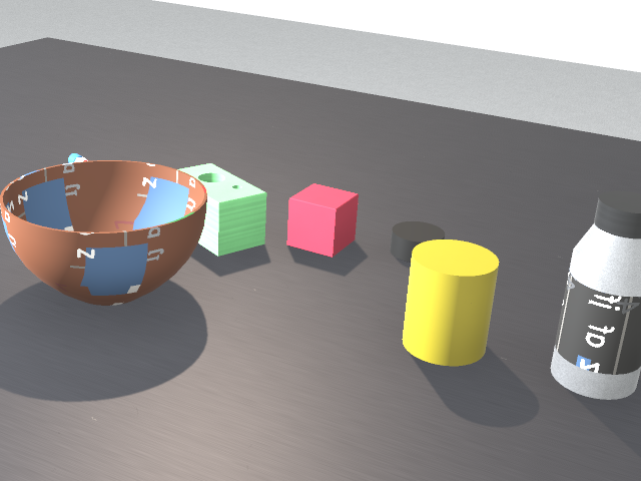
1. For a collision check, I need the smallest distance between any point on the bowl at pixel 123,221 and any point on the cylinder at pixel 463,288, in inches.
Approx. 4.7 inches
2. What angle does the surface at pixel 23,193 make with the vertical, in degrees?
Approx. 6 deg
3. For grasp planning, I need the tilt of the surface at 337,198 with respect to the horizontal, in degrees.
Approx. 0 deg
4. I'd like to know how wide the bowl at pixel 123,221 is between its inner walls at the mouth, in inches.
Approx. 4.4 inches
